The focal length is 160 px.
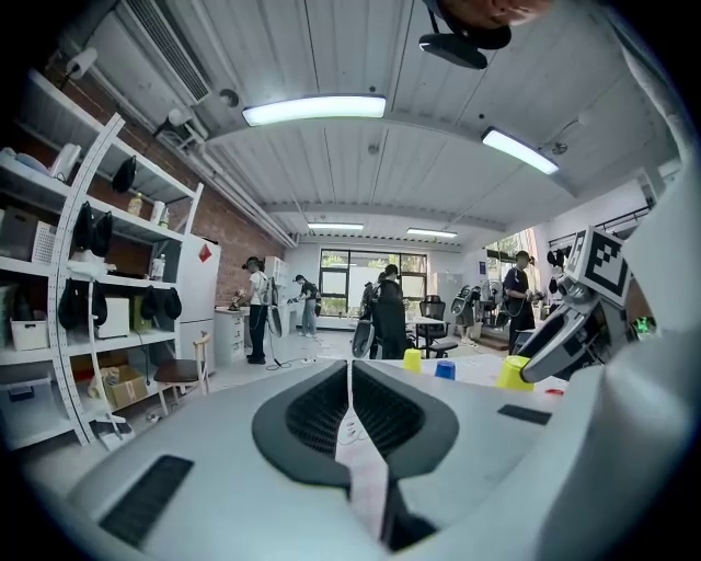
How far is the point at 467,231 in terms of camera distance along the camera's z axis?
3.697m

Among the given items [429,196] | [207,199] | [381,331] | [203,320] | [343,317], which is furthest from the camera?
[343,317]

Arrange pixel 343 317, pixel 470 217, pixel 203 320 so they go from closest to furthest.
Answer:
pixel 203 320
pixel 470 217
pixel 343 317

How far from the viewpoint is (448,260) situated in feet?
14.855

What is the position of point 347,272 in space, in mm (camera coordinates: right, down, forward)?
(-27, -244, 4653)

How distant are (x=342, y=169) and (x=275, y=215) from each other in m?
2.146

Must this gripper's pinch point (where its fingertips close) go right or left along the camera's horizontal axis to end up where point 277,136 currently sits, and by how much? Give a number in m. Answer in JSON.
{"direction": "left", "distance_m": 0.880}

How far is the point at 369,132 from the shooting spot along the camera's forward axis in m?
1.547

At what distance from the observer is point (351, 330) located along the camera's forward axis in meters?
4.655

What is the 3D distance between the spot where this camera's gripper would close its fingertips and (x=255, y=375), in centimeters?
226.1

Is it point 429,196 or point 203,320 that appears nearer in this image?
point 203,320

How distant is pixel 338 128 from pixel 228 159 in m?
1.682

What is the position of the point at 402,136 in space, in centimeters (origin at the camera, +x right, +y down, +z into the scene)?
(63.7, -171.5, 155.3)

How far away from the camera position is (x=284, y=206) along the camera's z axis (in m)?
3.187

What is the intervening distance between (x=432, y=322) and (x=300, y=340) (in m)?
2.672

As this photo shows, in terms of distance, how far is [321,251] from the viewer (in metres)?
4.710

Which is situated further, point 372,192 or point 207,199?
point 372,192

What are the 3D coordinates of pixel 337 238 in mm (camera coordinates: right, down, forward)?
(-312, -1233, 4703)

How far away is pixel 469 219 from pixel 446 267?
67.81 inches

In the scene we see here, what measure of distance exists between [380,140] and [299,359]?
322.5cm

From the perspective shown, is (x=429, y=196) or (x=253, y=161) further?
(x=429, y=196)

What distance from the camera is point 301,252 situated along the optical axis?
4739 mm

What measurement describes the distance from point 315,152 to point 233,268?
235.7 cm

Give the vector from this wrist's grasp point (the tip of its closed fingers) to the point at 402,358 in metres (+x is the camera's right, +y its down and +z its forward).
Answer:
(0.357, 0.476, 0.929)

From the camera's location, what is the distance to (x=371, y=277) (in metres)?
4.652

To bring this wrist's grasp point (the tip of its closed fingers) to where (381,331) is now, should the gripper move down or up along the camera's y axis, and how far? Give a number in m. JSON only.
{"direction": "down", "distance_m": 0.332}

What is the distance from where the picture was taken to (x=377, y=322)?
4.269 feet
